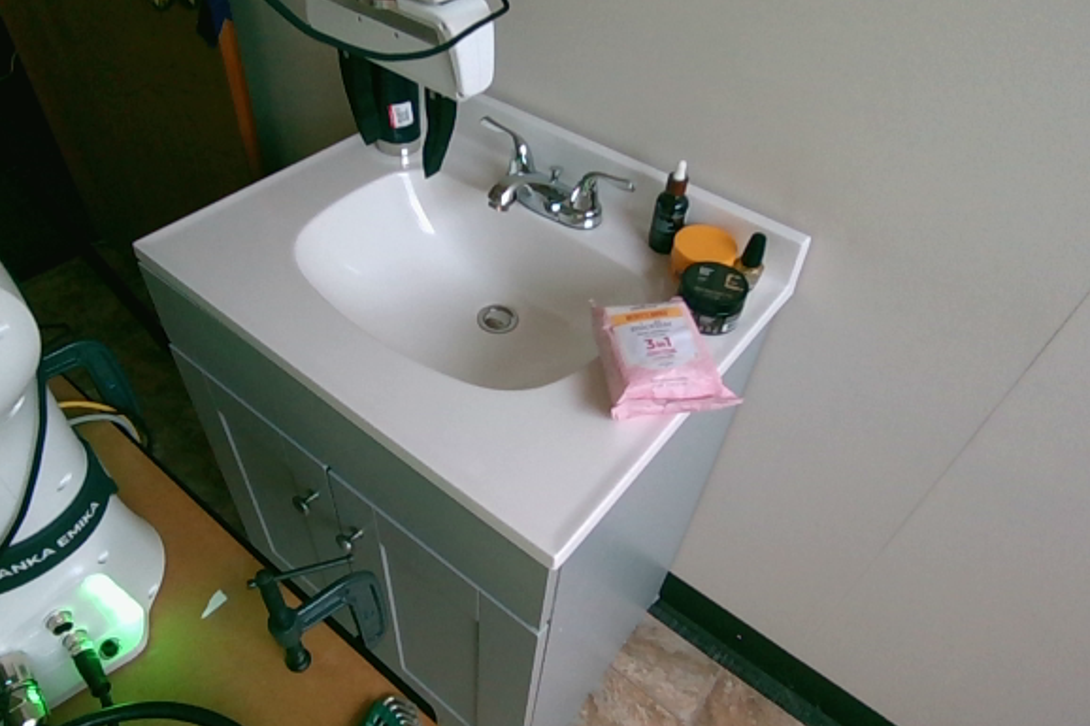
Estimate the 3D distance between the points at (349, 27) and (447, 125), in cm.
11.6
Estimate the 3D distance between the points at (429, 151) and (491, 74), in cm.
9.8
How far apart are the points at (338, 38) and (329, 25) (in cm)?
1.4
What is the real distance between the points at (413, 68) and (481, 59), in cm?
6.5
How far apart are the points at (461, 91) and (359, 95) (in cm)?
14.5
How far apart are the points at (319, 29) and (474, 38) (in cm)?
18.2
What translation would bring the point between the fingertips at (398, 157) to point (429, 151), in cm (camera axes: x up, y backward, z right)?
-0.8, 5.0, 3.5
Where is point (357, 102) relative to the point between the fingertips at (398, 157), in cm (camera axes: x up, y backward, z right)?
4.7, 1.9, -3.6
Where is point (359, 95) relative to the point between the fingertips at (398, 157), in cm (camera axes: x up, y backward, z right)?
5.1, 2.6, -3.3
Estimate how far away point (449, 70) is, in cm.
58.8
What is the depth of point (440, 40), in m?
0.583
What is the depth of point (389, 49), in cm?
62.2
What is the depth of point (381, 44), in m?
0.624
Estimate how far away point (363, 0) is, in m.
0.617
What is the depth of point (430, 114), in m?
0.639
